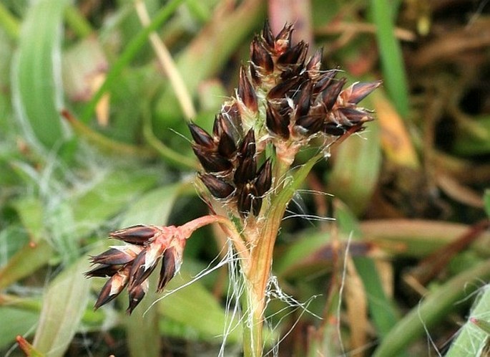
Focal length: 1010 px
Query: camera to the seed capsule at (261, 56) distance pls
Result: 3.4 inches.
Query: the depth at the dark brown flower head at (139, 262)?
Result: 3.0 inches.
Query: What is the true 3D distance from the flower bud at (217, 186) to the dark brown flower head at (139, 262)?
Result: 0.4 inches.
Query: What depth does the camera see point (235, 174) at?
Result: 3.3 inches.
